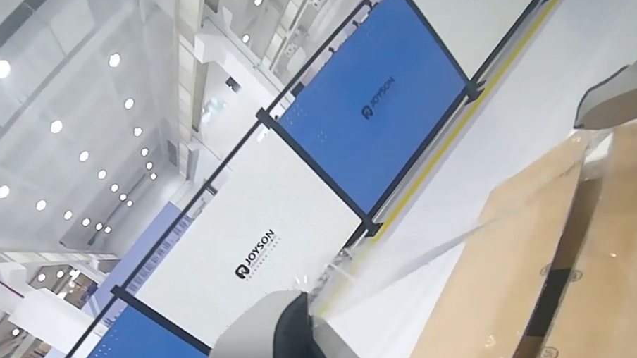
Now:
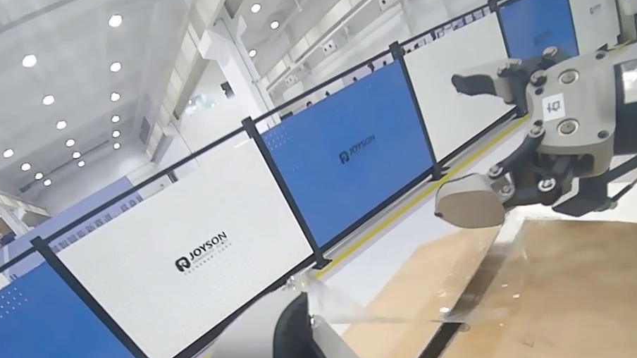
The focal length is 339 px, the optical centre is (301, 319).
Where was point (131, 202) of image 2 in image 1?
[183, 225]
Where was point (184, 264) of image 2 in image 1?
[244, 271]
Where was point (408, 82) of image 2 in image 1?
[412, 6]
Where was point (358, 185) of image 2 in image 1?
[390, 135]
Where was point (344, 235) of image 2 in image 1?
[388, 193]
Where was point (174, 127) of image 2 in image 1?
[197, 141]
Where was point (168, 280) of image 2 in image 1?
[234, 290]
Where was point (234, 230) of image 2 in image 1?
[280, 224]
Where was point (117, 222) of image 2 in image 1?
[177, 248]
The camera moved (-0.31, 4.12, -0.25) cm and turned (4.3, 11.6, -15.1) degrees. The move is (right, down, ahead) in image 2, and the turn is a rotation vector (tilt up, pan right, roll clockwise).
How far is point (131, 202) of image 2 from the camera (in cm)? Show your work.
Match in image 1: (183, 225)
Lens distortion: small
With the camera's turn undone = (183, 225) rotated by (-4.3, -11.6, 15.1) degrees = (132, 206)
Parallax in y = 206 - 202 = 4 px, too small to triangulate
Depth by eye ~ 206.1 cm
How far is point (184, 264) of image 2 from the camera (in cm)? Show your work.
Match in image 1: (244, 271)
Lens distortion: small
With the camera's turn undone = (244, 271) rotated by (-4.3, -11.6, 15.1) degrees = (184, 272)
Parallax in y = 272 - 264 = 8 px, too small to triangulate
Depth by eye ~ 223.8 cm
